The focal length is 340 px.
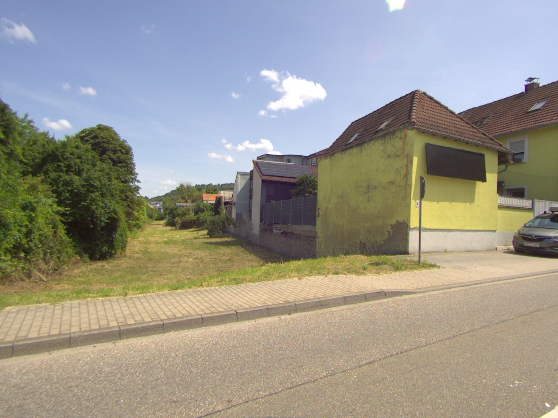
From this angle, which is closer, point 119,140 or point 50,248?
point 50,248

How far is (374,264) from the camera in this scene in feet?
29.6

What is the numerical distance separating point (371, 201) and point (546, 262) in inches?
241

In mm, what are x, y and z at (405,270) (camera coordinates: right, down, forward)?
(3108, 1463, 8465)

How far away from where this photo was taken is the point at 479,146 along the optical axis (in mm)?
14454

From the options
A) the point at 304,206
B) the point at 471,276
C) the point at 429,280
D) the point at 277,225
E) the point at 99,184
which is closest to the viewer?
the point at 429,280

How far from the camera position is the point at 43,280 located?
12593 millimetres

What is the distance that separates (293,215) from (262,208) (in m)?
10.4

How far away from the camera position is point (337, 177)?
17.8m

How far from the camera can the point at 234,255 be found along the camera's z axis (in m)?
25.8

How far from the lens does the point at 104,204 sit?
22632mm

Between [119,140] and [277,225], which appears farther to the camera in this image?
[119,140]

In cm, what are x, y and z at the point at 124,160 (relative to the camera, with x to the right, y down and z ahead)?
(-1616, -488, 3561)

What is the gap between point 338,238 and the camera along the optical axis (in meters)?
17.5

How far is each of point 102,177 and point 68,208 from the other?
106 inches

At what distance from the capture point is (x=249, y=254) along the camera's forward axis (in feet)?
83.8

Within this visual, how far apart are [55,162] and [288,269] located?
18.9m

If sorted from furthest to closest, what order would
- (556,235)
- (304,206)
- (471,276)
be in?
1. (304,206)
2. (556,235)
3. (471,276)

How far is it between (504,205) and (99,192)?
75.9 ft

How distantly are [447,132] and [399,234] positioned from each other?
4.15m

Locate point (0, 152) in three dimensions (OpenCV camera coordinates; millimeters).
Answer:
(-10181, -1989, 12375)

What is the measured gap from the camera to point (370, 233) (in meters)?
14.7

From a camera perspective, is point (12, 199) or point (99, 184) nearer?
point (12, 199)
